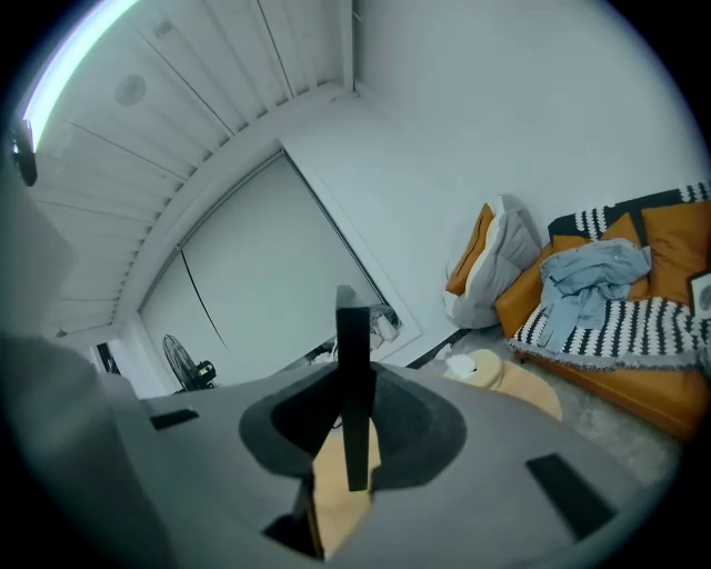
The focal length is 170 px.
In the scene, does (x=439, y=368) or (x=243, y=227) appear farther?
(x=243, y=227)

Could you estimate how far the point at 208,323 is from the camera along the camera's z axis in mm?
1528

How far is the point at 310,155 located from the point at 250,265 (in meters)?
1.18

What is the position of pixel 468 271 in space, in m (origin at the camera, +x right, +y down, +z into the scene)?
(0.567, -0.056, 0.745)

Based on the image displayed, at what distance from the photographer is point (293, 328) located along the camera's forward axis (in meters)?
1.54

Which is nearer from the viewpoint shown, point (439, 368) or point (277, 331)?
point (439, 368)

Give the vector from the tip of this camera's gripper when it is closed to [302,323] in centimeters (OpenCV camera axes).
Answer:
(-49.0, 34.0, 143.6)

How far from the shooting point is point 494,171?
0.78 meters

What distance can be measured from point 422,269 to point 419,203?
1.773 feet

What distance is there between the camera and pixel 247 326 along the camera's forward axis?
153.2 cm

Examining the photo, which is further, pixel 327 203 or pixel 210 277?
pixel 210 277

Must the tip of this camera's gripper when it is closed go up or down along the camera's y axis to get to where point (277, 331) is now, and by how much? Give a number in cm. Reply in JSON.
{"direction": "down", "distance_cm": 43.0}

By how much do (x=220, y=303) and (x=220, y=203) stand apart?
1099 mm

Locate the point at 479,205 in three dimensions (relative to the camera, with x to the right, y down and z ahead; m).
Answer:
(1.060, -0.663, 1.160)

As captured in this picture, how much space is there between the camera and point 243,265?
4.926ft

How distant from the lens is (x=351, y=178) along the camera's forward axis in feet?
4.16

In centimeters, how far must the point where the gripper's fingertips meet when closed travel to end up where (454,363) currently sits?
58.0

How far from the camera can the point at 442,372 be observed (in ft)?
3.65

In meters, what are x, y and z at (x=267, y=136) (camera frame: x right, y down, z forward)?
(-0.862, -1.448, 1.226)

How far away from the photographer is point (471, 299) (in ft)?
2.41

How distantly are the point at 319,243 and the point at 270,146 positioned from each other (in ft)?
3.78

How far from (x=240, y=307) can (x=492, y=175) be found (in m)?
2.41

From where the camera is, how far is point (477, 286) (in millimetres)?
684

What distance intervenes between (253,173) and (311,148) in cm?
70.4

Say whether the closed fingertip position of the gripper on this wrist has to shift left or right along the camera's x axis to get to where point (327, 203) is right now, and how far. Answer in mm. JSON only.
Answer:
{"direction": "left", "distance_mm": 217}
